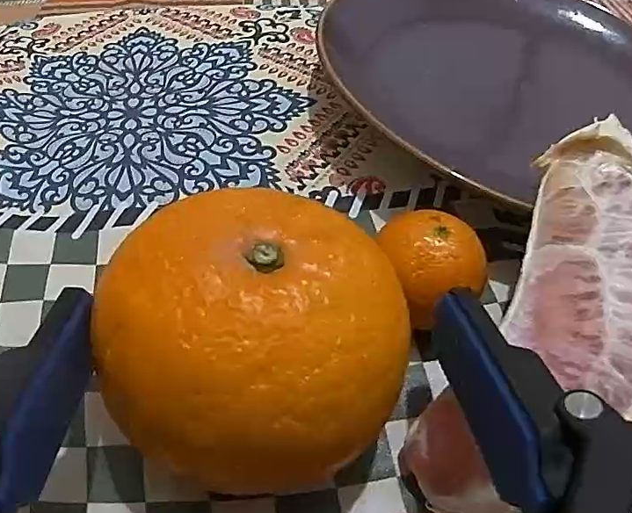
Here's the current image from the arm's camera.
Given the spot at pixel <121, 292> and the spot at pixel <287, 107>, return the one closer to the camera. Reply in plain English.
Comparing how far the spot at pixel <121, 292> and the spot at pixel <287, 107> are from the camera, the nearer is the spot at pixel <121, 292>.

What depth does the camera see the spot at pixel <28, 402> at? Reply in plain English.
Looking through the camera, the spot at pixel <28, 402> is about 71 millimeters away.

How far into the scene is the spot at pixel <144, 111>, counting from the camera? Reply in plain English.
From the viewpoint of this photo, the spot at pixel <144, 111> is 202 millimeters away.

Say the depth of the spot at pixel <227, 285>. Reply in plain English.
The estimated depth of the spot at pixel <227, 285> from the camera is 89 millimeters.

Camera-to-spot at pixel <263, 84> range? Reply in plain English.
Along the camera's viewing axis, the spot at pixel <263, 84> is 219 millimeters out.

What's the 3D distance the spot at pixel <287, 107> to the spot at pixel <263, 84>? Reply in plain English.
Taking depth into account, the spot at pixel <287, 107> and the spot at pixel <263, 84> are 19 millimeters apart.

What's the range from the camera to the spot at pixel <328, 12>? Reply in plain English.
The range from the camera to the spot at pixel <328, 12> is 213 millimeters.

